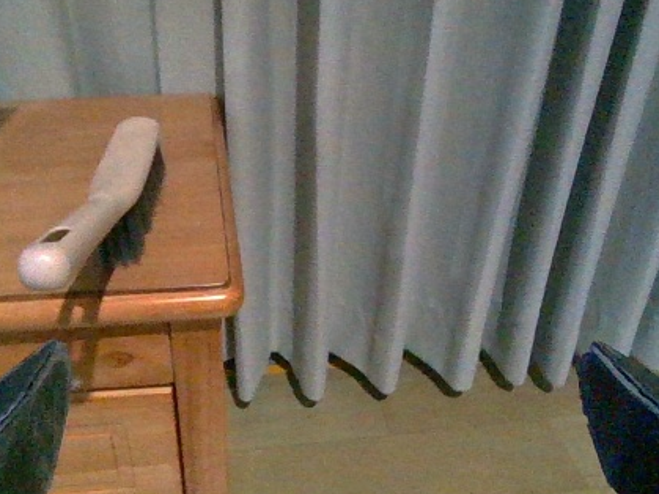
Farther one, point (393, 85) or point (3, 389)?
point (393, 85)
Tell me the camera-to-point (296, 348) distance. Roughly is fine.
103 cm
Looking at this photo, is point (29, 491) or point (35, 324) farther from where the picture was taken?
point (35, 324)
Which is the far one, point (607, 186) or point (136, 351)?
point (607, 186)
